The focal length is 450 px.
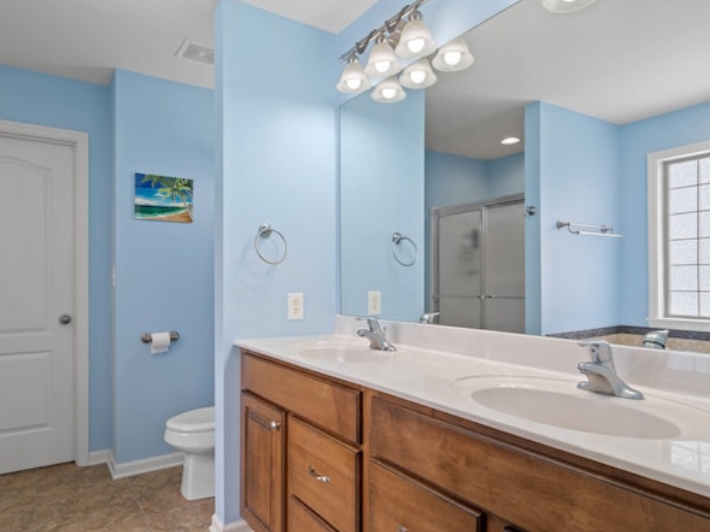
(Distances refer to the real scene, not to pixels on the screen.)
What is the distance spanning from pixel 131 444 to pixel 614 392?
8.44 ft

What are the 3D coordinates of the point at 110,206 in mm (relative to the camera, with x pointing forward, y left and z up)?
(2797, 1589, 386)

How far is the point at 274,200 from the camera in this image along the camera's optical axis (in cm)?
211

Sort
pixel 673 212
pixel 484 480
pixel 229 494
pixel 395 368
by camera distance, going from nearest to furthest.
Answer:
pixel 484 480, pixel 673 212, pixel 395 368, pixel 229 494

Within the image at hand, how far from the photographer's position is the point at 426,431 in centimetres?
106

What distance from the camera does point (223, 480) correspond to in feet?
6.35

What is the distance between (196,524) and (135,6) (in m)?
2.47

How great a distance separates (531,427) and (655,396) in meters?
0.48

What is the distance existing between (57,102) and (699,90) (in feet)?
10.4

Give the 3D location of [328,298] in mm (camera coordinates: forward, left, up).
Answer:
(2279, 139, -168)

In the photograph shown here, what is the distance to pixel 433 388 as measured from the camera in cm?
116

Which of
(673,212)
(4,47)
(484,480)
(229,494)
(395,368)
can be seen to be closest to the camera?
(484,480)

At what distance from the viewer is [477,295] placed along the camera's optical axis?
5.67 ft

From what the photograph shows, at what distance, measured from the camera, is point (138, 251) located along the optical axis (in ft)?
8.79

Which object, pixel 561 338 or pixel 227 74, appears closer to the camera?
pixel 561 338

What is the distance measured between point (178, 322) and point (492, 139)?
7.07 feet

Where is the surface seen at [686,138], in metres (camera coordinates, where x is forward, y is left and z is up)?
(1.19, -0.81, 0.31)

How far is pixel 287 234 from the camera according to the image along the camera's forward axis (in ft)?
7.05

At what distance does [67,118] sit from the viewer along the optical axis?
2743 mm

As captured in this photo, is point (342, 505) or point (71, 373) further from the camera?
point (71, 373)

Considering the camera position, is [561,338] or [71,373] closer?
[561,338]

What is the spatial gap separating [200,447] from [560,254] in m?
1.91

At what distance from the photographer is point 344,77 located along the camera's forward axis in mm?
2087
